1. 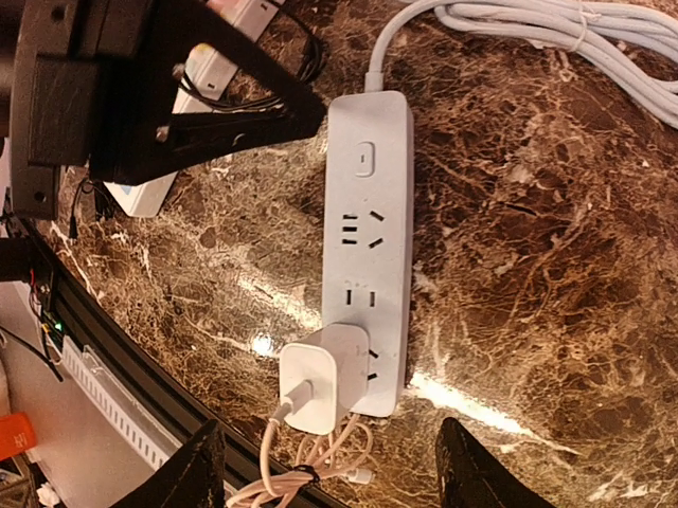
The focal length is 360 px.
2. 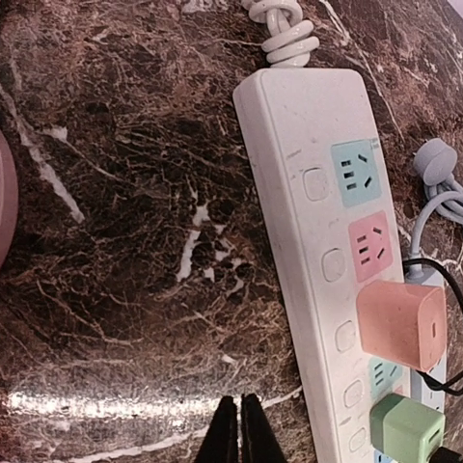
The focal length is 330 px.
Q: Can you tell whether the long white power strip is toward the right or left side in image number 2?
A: right
